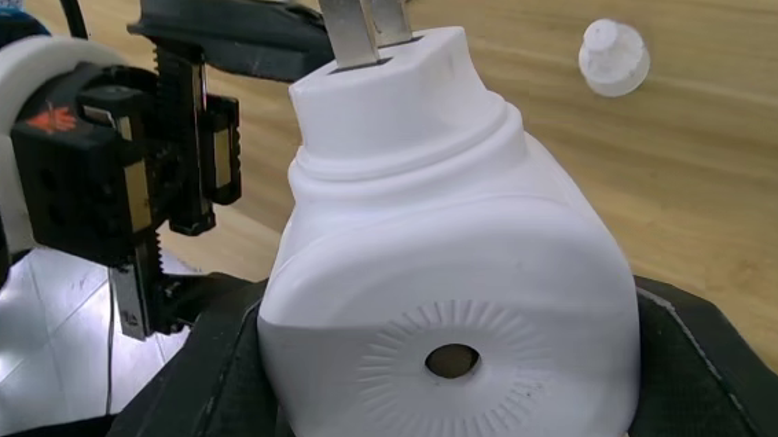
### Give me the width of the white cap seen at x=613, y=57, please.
0.032 m

